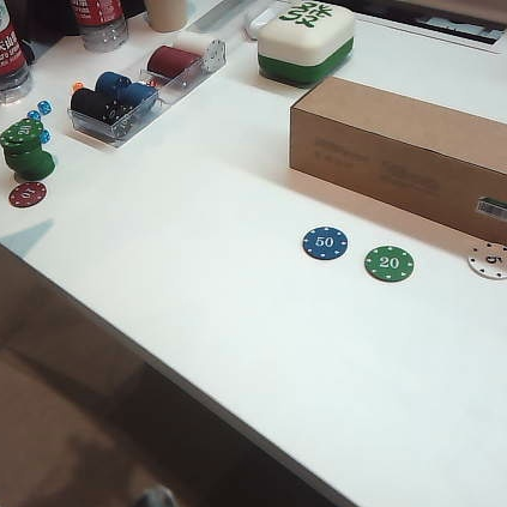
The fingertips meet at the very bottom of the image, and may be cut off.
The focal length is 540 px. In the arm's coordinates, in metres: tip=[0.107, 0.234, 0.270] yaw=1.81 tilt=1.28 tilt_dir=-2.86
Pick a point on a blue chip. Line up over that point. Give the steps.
Blue chip: pixel (326, 243)
Spot straight below the gripper: below the image
Gap right in the image ≈ 0.074 m
Gap up in the image ≈ 0.309 m
Image right, in the arm's axes = (cos(yaw), sin(yaw)) = (cos(1.81), sin(1.81)) = (-0.237, 0.972)
Image up, in the arm's axes = (-sin(yaw), cos(yaw)) = (-0.972, -0.237)
Move = gap right * image right + gap up * image up = 0.074 * (-0.237, 0.972) + 0.309 * (-0.972, -0.237) = (-0.318, -0.001) m
Goal = tip + move = (0.107, 0.234) + (-0.318, -0.001) = (-0.211, 0.233) m
Length of the move = sqrt((-0.318)^2 + (-0.001)^2) = 0.318 m
Already lined up (within 0.02 m)? 0.318 >= 0.02, so no
